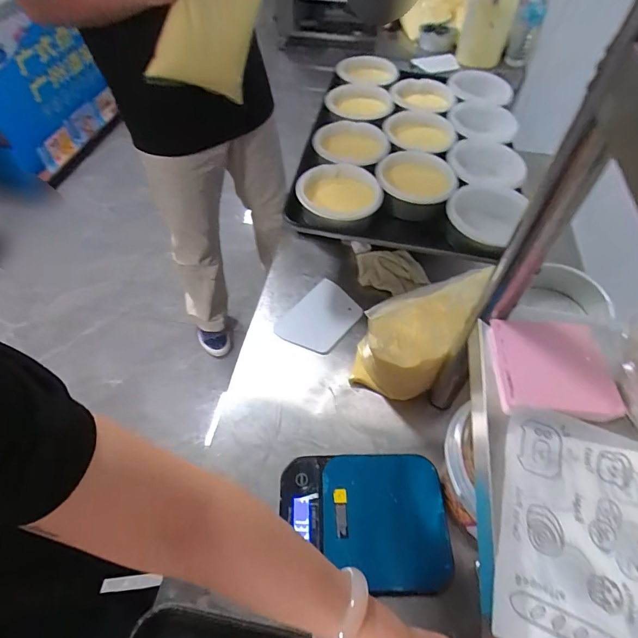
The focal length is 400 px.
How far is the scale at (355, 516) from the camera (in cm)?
49.9
